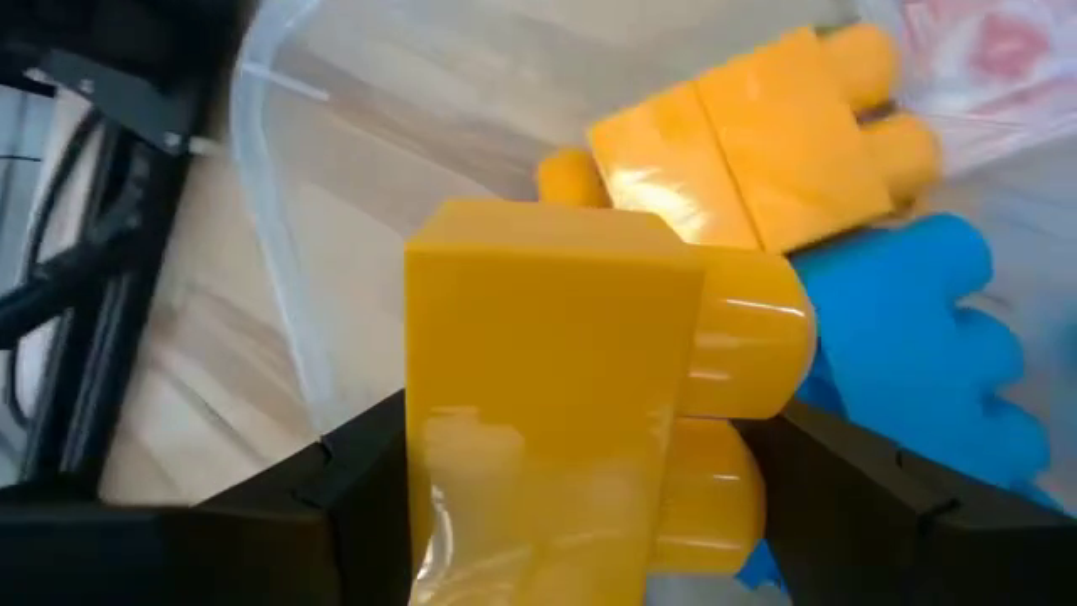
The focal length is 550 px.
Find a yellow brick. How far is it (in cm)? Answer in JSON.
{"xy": [556, 287], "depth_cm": 6.9}
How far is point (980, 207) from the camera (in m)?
0.197
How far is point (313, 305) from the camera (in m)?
0.336
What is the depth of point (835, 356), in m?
0.159
